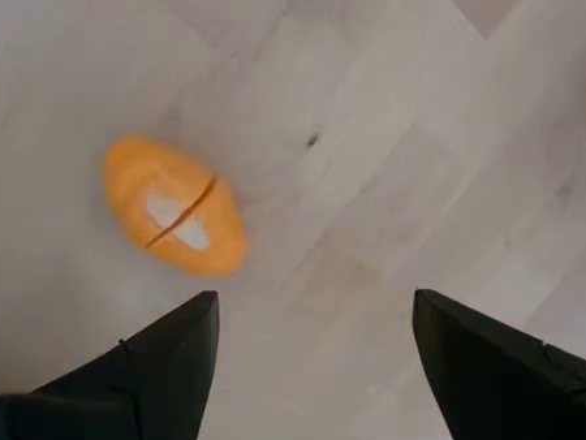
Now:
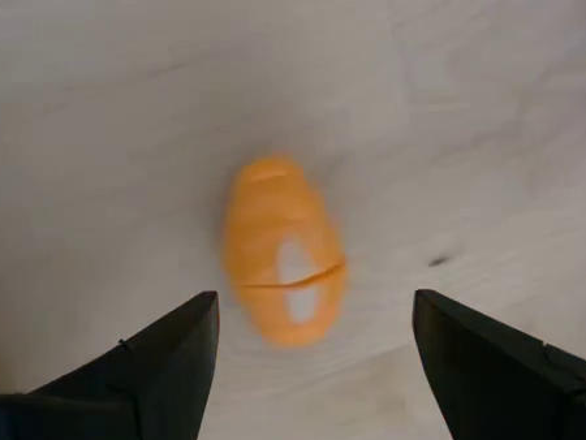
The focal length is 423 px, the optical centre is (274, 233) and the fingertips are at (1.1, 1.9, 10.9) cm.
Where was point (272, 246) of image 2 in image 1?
[146, 203]
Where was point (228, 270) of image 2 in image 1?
[131, 239]
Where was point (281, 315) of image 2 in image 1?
[188, 251]
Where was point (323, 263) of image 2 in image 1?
[192, 194]
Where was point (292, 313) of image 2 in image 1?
[193, 245]
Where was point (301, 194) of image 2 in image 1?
[147, 152]
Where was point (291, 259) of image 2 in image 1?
[163, 207]
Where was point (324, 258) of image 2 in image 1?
[187, 192]
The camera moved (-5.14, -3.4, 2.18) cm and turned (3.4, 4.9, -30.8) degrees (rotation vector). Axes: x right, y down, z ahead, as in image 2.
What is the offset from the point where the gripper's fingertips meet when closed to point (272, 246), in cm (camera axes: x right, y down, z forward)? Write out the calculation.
Same point in image 1: (146, 203)
Lens distortion: small
Corrected for the turn = (146, 203) rotated by (-3.4, -4.9, 30.8) degrees = (136, 154)
Shift in x = 136 - 272 = -136 px
Pixels from centre = 136 - 274 = -138 px
Depth = (focal length * move right - pixels from centre * move ahead) / shift = (423 * (-5.14) - (-138) * 2.18) / (-136) = (-2174.22 - (-300.84)) / (-136) = -1873.38 / (-136) = 13.8 cm
Right of the camera = (x - centre x) * depth / focal length = (272 - 274) * 13.8 / 423 = -0.1 cm
Down from the camera = (y - centre y) * depth / focal length = (246 - 233) * 13.8 / 423 = 0.4 cm
From the fingertips = (right, down, depth) - fingertips = (-0.1, 0.4, 13.8) - (1.1, 1.9, 10.9) = (-1.2, -1.5, 2.9) cm
Between the fingers? no
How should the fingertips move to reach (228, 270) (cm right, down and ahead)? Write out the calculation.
Same point in image 1: (131, 239)
Lens distortion: small
Corrected for the turn = (131, 239) rotated by (-3.4, -4.9, 30.8) degrees = (103, 177)
Shift in x = 103 - 228 = -125 px
Pixels from centre = 103 - 274 = -171 px
Depth = (focal length * move right - pixels from centre * move ahead) / shift = (423 * (-5.14) - (-171) * 2.18) / (-125) = (-2174.22 - (-372.78)) / (-125) = -1801.44 / (-125) = 14.4 cm
Right of the camera = (x - centre x) * depth / focal length = (228 - 274) * 14.4 / 423 = -1.6 cm
Down from the camera = (y - centre y) * depth / focal length = (270 - 233) * 14.4 / 423 = 1.3 cm
From the fingertips = (right, down, depth) - fingertips = (-1.6, 1.3, 14.4) - (1.1, 1.9, 10.9) = (-2.7, -0.6, 3.5) cm
Between the fingers? no
